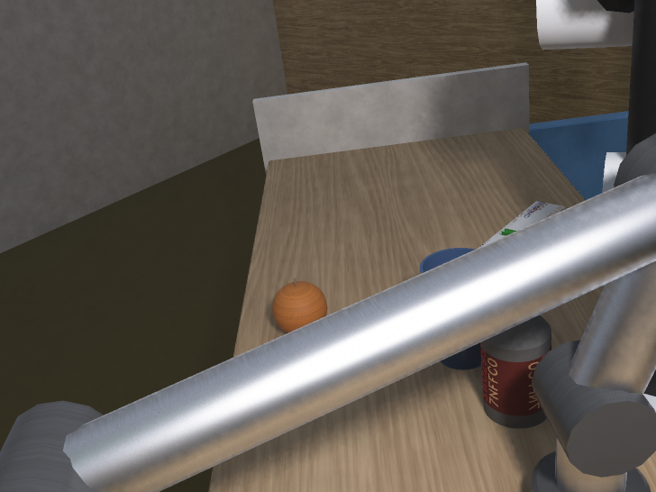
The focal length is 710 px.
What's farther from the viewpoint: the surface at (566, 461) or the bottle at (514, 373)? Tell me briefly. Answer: the bottle at (514, 373)
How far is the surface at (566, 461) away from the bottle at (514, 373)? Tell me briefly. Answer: Around 118 mm, point to point.
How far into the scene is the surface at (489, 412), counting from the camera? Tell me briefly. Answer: The depth is 665 mm.
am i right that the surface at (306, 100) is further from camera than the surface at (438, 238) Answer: Yes
